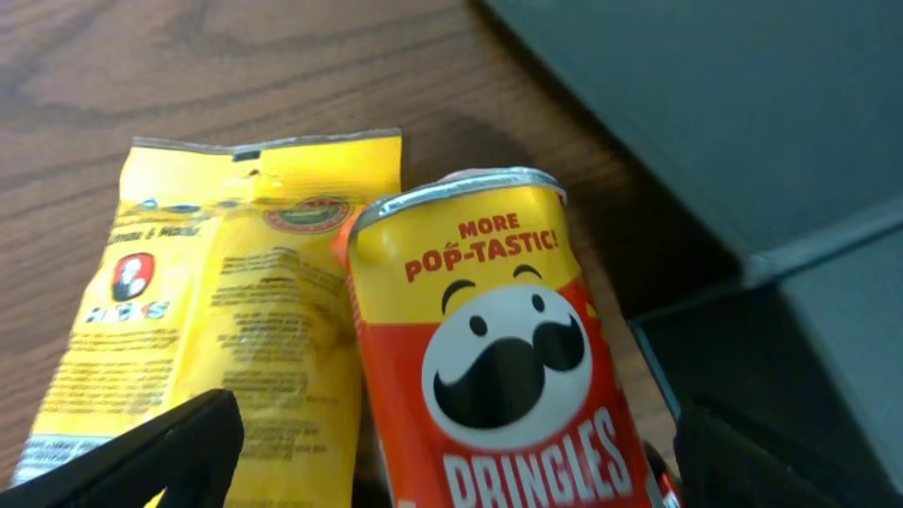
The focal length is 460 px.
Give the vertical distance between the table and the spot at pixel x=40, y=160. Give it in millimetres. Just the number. 0
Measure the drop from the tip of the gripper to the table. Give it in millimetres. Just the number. 67
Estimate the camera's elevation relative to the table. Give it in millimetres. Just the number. 167
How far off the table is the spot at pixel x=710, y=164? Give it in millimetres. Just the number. 68
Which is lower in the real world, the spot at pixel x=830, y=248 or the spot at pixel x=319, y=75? spot at pixel x=319, y=75
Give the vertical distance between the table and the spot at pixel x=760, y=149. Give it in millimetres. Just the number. 69
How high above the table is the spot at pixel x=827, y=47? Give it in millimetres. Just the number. 59
